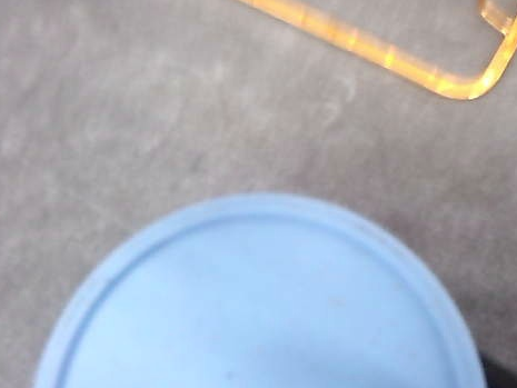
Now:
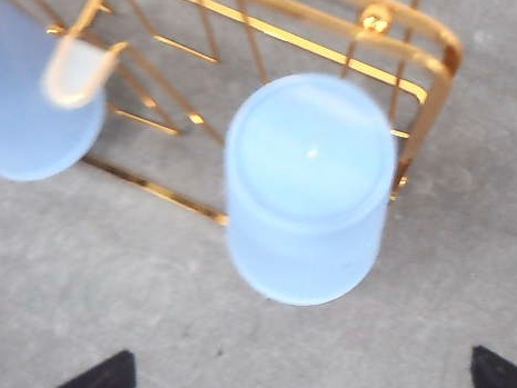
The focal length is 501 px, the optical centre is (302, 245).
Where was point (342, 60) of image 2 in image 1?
out of view
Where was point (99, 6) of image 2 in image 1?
out of view
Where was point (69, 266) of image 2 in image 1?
[40, 64]
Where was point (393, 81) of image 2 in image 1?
out of view
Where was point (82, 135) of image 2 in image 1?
out of view
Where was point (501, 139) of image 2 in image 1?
out of view
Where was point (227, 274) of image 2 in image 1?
[269, 86]
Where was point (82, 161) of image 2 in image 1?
out of view
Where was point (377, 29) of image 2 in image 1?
moved
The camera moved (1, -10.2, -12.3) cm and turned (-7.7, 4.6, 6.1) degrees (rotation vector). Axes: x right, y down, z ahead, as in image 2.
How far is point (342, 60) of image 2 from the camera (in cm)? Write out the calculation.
Match in image 1: out of view, so can't triangulate
Depth by eye ~ 32.0 cm
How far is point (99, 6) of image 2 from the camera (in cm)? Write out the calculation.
Match in image 1: out of view, so can't triangulate
Depth by eye ~ 32.9 cm
